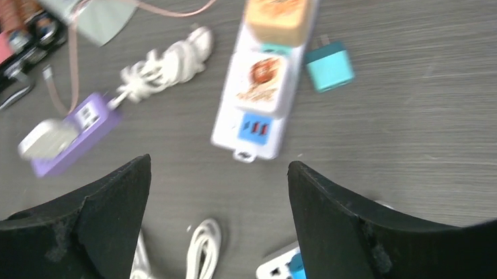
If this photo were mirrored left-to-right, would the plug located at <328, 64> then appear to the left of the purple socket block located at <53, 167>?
Yes.
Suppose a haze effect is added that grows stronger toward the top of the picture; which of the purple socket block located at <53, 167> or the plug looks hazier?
The plug.
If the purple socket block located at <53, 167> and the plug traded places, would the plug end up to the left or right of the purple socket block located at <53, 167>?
Left.
